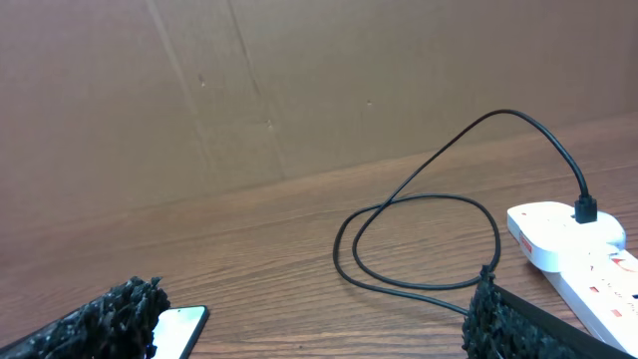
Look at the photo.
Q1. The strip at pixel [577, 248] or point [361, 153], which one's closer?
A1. Comparing point [361, 153] with the strip at pixel [577, 248], the nearer to the camera is the strip at pixel [577, 248].

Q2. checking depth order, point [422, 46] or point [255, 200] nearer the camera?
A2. In this photo, of point [422, 46] and point [255, 200], the one closer to the camera is point [422, 46].

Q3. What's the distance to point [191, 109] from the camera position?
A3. Point [191, 109] appears at a camera distance of 630 millimetres.

